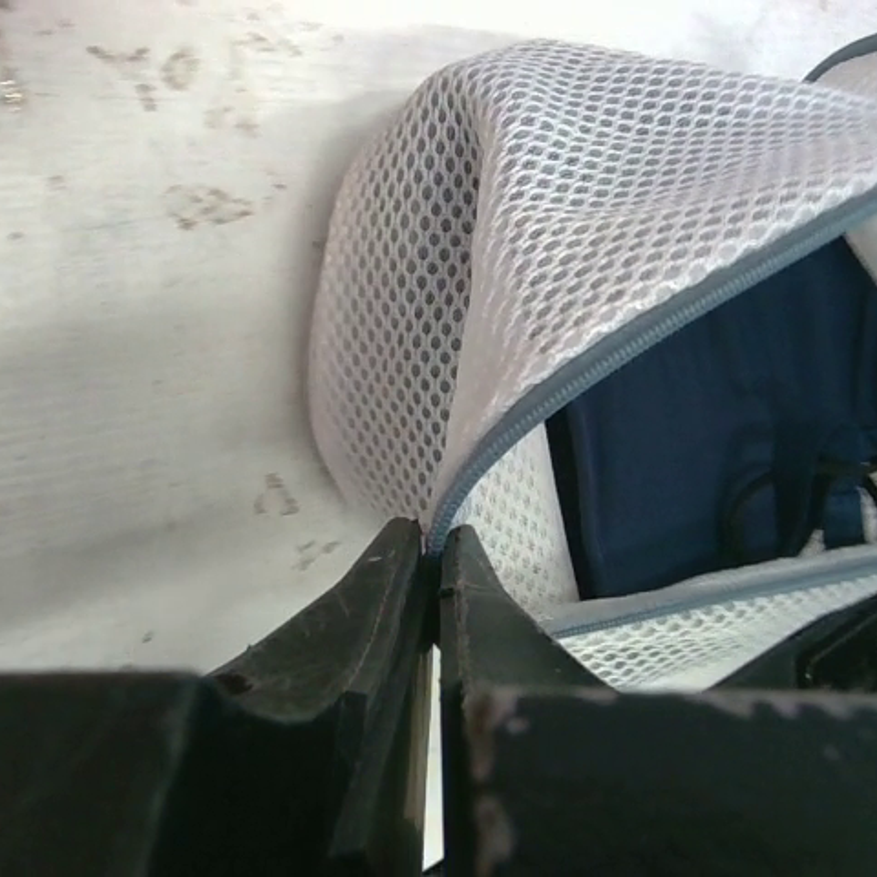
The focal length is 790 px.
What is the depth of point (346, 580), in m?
0.110
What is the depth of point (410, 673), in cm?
10.2
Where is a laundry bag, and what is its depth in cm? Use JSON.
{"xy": [695, 274], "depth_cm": 13.1}
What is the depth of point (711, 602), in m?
0.178
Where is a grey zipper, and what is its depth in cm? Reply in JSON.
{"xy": [651, 327], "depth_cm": 13.0}
